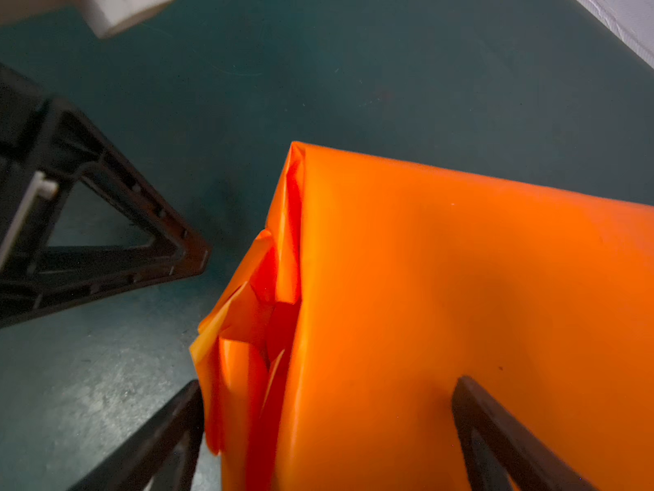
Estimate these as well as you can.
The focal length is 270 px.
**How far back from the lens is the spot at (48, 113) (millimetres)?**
Close to 74 mm.

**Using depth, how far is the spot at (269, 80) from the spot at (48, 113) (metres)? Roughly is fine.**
~0.18 m

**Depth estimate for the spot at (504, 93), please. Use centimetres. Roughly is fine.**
26 cm, roughly.

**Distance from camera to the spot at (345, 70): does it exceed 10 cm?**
Yes

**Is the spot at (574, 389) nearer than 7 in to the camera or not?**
Yes

